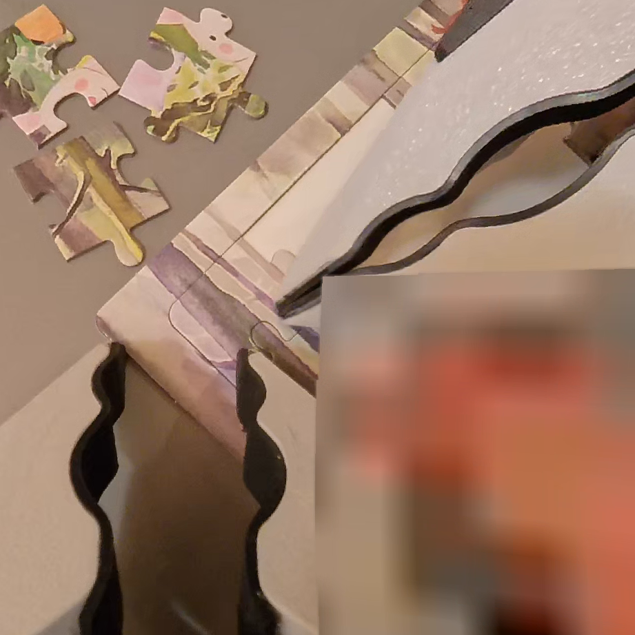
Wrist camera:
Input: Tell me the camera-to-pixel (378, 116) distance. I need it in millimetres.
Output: Estimated at 198 mm.
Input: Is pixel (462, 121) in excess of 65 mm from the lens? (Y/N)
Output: Y
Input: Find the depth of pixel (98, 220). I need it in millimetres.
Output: Pixel (98, 220) sits about 155 mm away.
